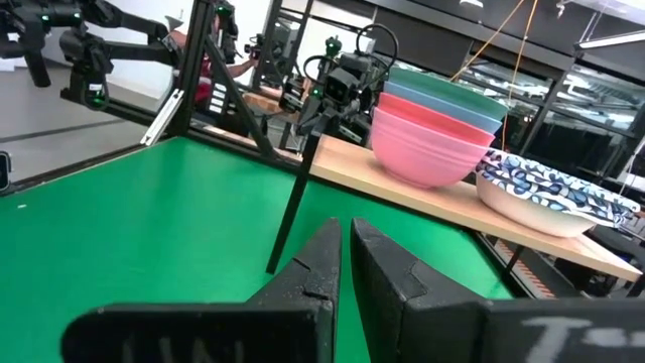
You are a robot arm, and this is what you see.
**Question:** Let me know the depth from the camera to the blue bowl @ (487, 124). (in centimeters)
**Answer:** 36.2 centimeters

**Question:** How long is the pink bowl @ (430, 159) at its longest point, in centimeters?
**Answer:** 12.3 centimeters

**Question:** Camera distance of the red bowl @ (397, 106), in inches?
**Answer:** 14.9 inches

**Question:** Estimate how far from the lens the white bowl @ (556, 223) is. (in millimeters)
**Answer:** 367 millimeters

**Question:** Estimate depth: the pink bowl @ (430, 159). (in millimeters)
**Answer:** 378 millimeters

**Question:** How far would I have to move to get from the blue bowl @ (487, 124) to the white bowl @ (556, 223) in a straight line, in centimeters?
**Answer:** 13.7 centimeters

